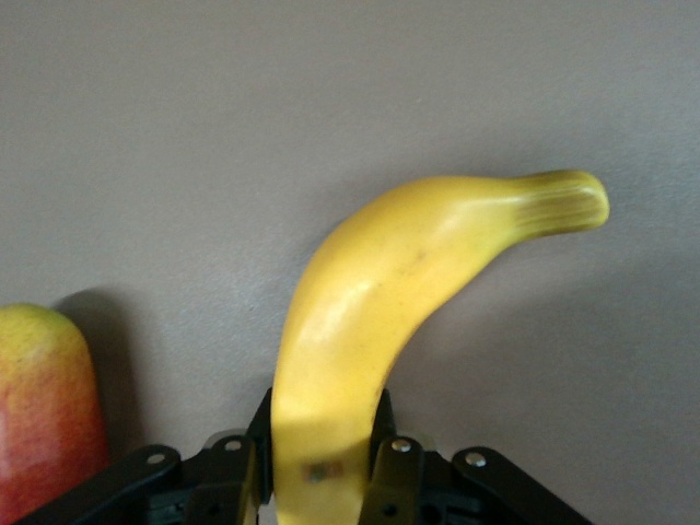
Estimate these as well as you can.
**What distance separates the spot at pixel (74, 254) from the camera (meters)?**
0.176 meters or so.

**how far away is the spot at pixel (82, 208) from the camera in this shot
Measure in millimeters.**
I'd estimate 175 millimeters.

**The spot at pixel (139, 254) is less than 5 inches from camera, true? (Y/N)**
N

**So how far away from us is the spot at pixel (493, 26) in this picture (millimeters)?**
About 151 millimeters from the camera.

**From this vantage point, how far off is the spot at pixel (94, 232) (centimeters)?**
17.4 centimeters, roughly.

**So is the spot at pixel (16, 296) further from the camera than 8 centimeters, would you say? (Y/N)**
Y

